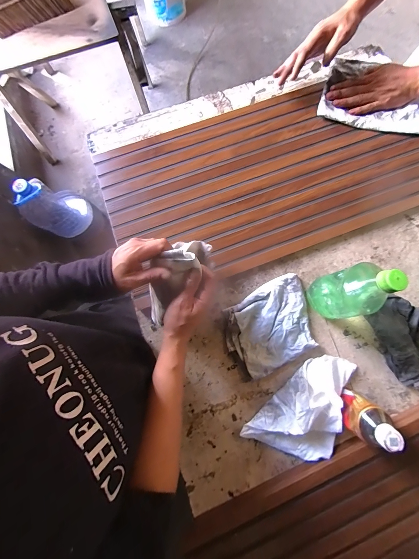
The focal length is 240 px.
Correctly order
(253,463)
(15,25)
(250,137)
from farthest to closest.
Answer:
1. (15,25)
2. (250,137)
3. (253,463)

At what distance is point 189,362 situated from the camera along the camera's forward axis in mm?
503

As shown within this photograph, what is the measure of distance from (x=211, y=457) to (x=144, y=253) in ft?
1.345

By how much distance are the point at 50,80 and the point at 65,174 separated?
0.703 m

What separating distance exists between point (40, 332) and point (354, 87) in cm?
76.1

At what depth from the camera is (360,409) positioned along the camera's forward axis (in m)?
0.403

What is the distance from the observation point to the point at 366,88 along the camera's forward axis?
0.497 meters

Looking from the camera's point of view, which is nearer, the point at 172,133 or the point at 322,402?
the point at 322,402

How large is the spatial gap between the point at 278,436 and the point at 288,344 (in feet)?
0.545

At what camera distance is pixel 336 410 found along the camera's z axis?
437 millimetres

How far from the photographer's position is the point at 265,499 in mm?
450

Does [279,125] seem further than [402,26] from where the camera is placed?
No

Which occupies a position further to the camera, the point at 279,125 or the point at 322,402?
the point at 279,125

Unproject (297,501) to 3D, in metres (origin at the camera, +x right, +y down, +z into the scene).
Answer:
(0.153, 0.374, 0.440)

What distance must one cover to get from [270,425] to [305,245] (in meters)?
0.348

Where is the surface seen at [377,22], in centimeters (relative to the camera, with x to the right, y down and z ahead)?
(128.5, -196.5, 155.5)

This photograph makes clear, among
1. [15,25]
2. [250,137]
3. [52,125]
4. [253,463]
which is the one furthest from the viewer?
[52,125]

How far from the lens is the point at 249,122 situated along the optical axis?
1.747 feet

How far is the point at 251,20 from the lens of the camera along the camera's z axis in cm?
150.9

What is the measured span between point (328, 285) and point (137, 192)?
45.0cm

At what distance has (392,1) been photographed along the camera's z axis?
60.20 inches

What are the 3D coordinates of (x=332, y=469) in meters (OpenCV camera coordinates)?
(0.219, 0.329, 0.443)

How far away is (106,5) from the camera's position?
92.2 centimetres
